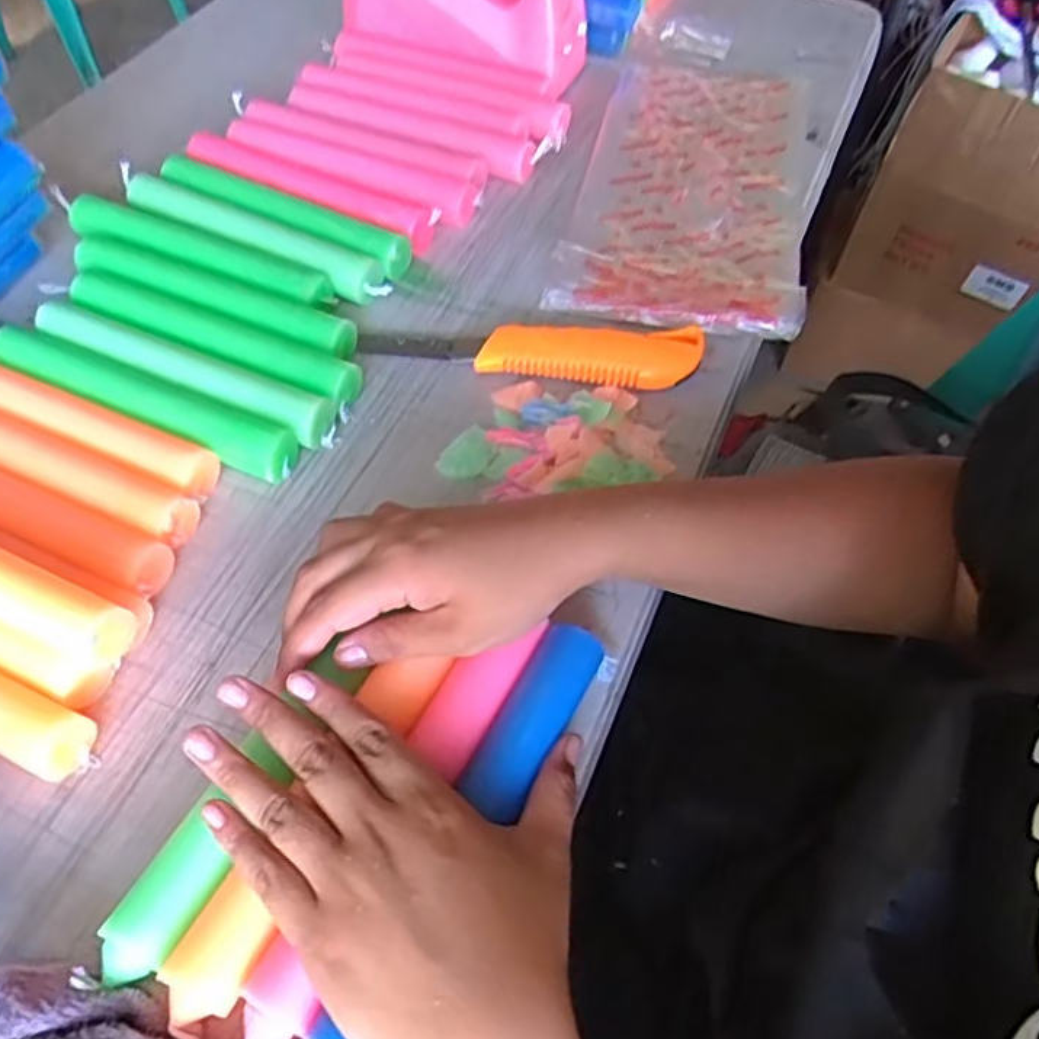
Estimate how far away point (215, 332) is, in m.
0.475
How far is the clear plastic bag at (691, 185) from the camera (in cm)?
58.3
